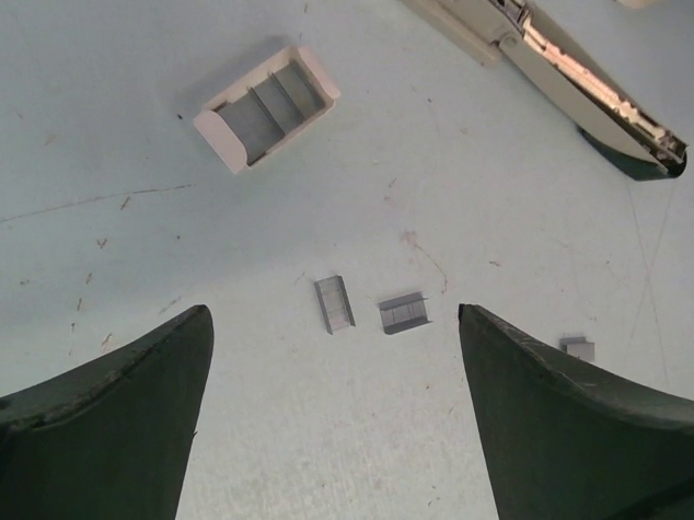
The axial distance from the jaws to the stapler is 171 mm.
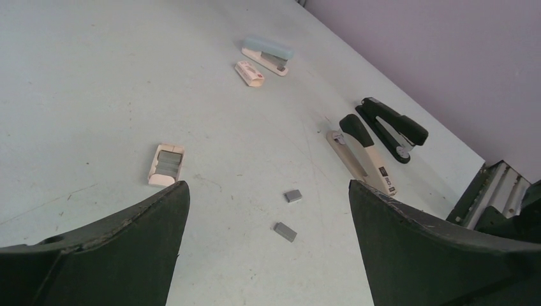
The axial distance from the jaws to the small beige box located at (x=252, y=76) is 342 mm.
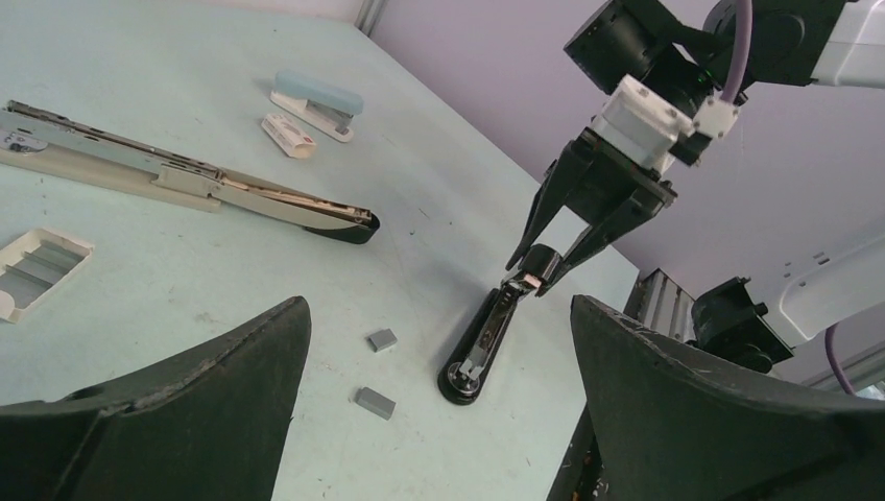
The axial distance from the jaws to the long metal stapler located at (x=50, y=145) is 183 mm.
